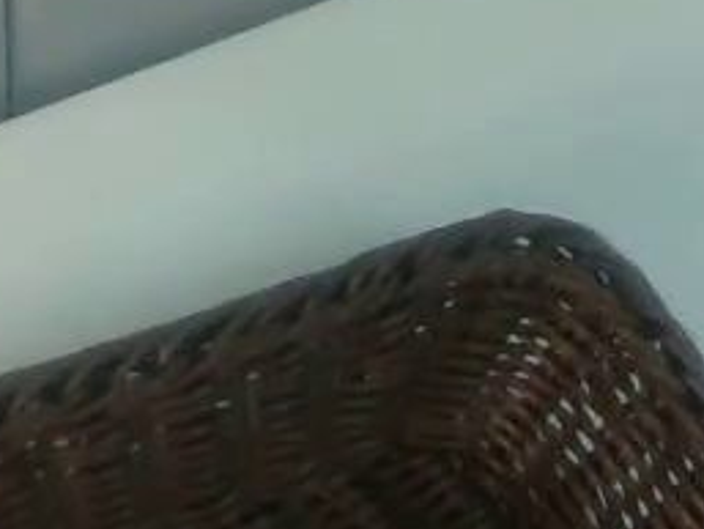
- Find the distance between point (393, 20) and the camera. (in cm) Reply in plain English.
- In this image, the depth of point (393, 20) is roughly 51.4cm.
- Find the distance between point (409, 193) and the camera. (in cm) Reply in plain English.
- In this image, the depth of point (409, 193) is roughly 48.8cm.
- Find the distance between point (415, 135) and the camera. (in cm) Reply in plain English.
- In this image, the depth of point (415, 135) is roughly 49.7cm.
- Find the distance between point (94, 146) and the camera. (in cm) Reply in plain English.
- In this image, the depth of point (94, 146) is roughly 47.5cm.
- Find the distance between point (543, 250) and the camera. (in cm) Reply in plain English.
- In this image, the depth of point (543, 250) is roughly 40.6cm.
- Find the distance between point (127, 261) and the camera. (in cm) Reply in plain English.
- In this image, the depth of point (127, 261) is roughly 46.1cm.
